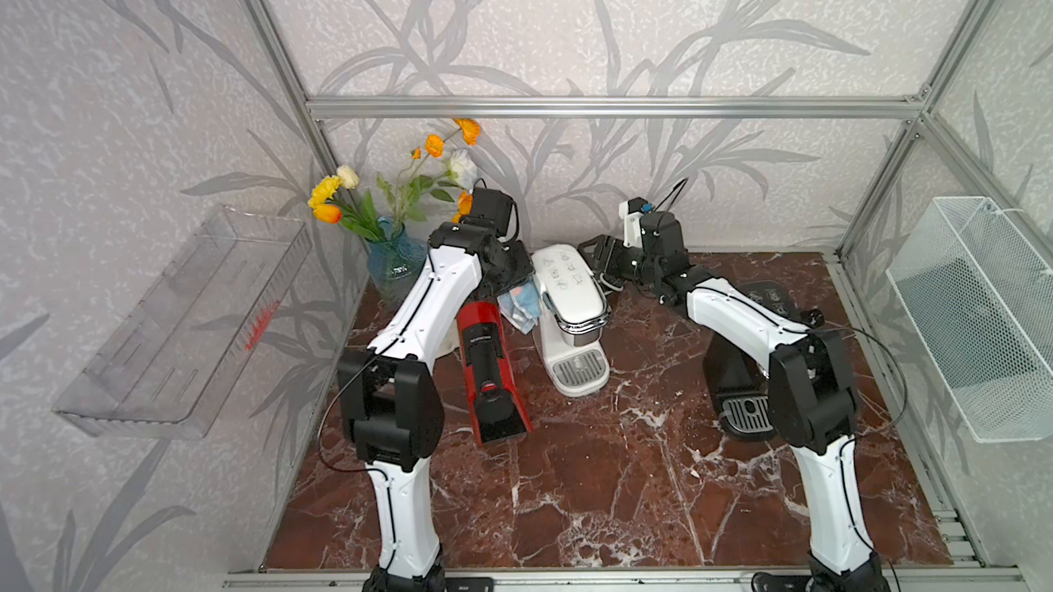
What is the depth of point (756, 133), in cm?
103.7
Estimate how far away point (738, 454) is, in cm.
90.7
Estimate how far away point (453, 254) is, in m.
0.635
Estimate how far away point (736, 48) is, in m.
0.902
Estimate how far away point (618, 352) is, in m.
1.049
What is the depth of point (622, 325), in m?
1.097
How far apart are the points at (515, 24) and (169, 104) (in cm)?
52.9
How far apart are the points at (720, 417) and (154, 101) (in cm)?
100.1
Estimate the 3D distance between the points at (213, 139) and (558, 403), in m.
0.716
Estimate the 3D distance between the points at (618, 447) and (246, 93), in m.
0.885
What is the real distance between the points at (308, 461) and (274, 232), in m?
0.419
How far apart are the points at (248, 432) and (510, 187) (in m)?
0.688
